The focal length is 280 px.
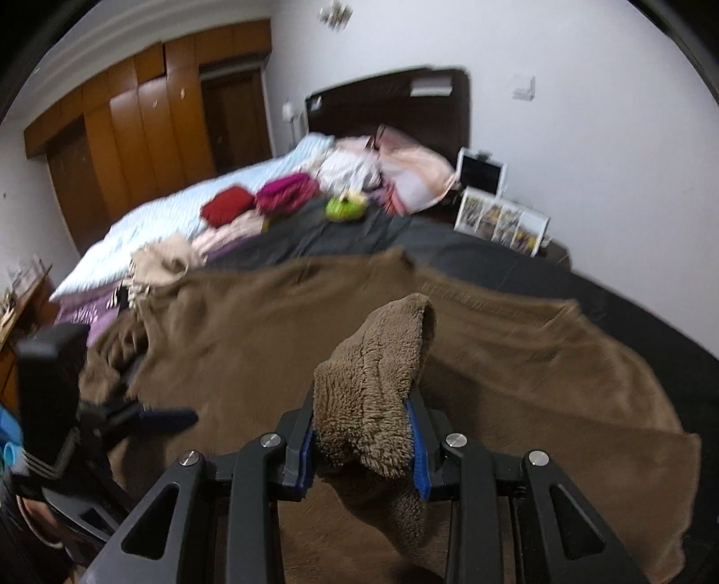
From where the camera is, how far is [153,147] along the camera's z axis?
75.27 inches

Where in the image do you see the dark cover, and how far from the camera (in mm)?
[359,233], 458 mm

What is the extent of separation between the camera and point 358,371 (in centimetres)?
10.6

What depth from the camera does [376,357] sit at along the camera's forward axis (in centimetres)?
11.1

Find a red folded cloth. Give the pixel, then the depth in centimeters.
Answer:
(227, 204), 105.3 centimeters

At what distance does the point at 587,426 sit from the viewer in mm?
167

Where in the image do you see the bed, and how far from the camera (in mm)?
(179, 206), 1273 mm

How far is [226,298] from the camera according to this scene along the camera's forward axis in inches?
12.76

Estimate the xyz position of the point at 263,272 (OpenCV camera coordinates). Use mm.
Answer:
(-142, -64, 377)

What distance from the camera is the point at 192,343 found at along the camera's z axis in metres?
0.271

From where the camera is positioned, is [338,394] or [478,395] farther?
[478,395]

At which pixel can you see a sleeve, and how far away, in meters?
(377, 382), 0.103 meters

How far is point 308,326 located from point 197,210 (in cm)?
129.5

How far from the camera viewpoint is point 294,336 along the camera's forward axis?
277 mm

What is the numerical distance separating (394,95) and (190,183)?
2488 mm

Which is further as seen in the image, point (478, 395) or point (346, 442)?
point (478, 395)

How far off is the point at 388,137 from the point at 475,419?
1370 mm

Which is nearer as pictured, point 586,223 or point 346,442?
point 346,442

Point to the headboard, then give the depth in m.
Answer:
(391,112), 1.138 m

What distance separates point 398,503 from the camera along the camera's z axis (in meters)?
0.089

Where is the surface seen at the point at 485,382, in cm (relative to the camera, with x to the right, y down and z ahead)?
(10.5, 5.6, 21.8)

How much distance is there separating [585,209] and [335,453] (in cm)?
98.8
